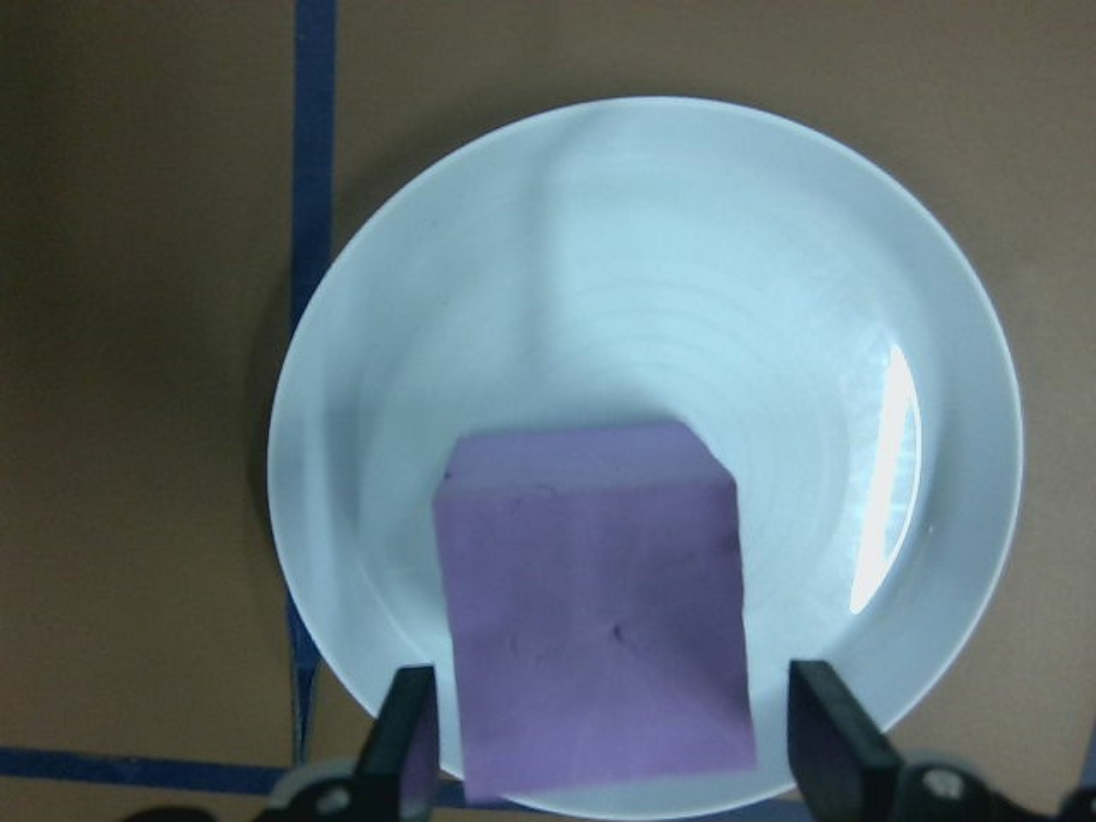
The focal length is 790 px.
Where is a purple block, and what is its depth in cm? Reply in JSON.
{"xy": [588, 540], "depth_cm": 15.9}
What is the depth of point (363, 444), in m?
0.216
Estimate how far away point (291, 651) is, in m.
0.234
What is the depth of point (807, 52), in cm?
20.0
